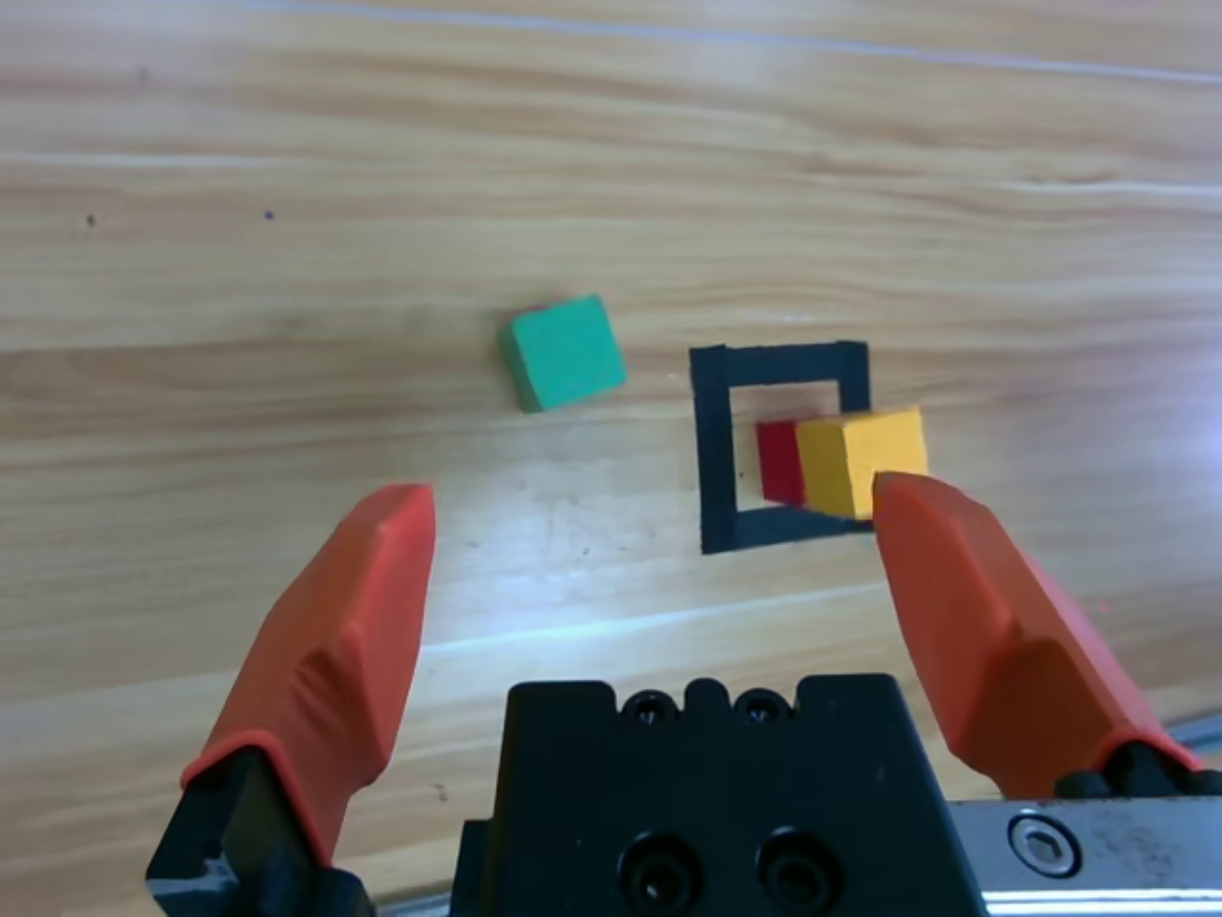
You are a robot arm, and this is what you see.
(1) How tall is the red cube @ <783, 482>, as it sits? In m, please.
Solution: 0.036
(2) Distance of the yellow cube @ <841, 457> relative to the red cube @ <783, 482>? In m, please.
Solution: 0.055
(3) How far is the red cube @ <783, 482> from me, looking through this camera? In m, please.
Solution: 0.367
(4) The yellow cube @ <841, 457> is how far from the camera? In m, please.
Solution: 0.314
